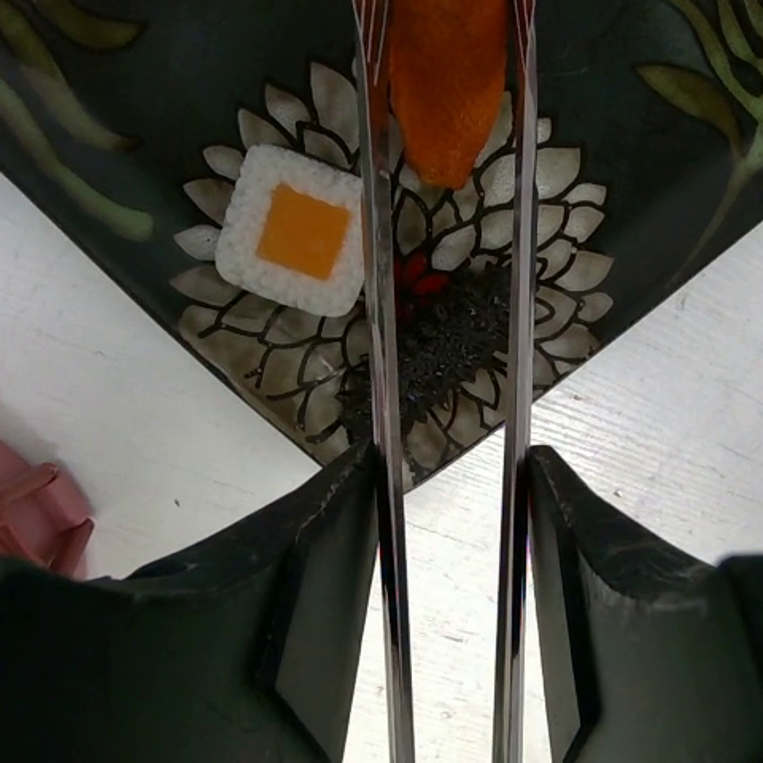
Operator: Estimate how much forward motion is left before the fingertips draw level with the floral plate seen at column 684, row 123. (Unit: inches) Digits only.
Robot: 4.1
Operator: How much lateral travel brings the tool tip in line with the floral plate in inches?
Robot: right: 2.7
